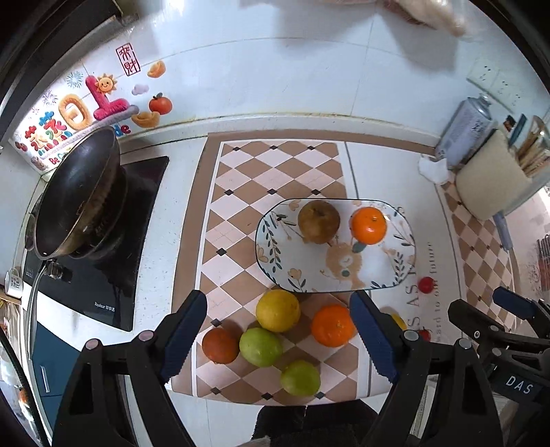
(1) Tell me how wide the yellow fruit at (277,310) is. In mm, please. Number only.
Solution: 61
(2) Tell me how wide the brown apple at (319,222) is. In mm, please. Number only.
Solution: 64
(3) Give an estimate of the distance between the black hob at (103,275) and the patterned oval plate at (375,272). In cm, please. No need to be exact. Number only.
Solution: 54
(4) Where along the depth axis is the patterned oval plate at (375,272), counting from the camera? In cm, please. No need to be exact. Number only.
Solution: 32
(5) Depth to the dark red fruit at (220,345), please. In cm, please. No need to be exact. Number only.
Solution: 25
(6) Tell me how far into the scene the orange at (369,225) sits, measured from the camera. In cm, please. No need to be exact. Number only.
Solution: 31
